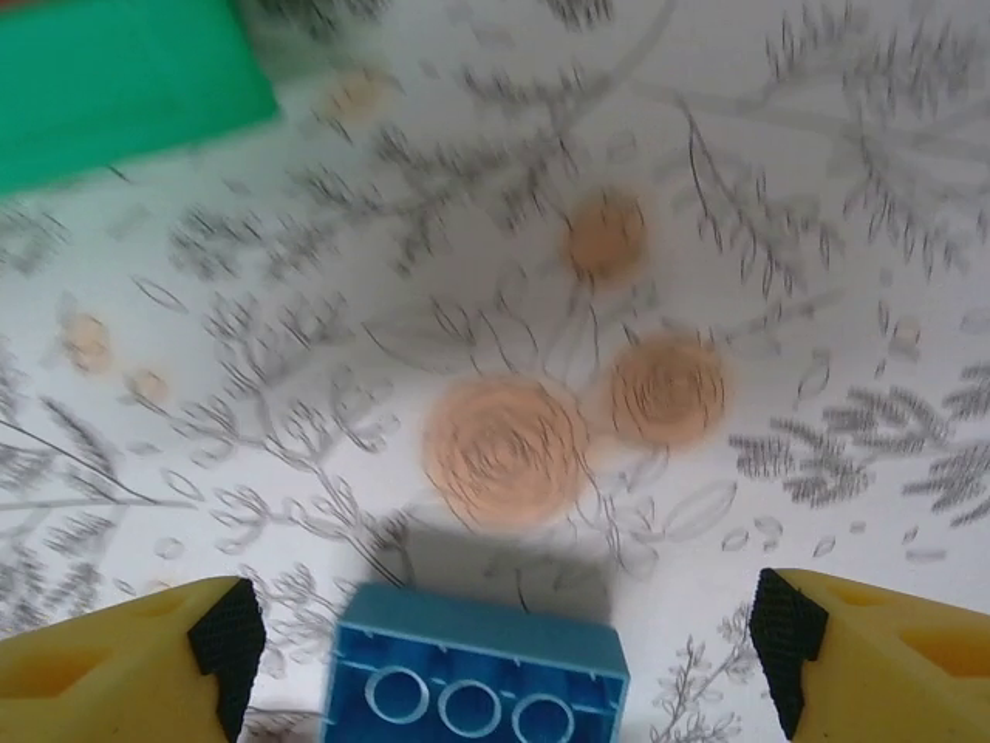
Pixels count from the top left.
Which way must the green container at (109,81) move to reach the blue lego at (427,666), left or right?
right
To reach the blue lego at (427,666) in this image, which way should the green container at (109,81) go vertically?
down
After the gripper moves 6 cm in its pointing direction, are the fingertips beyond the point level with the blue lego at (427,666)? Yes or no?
yes
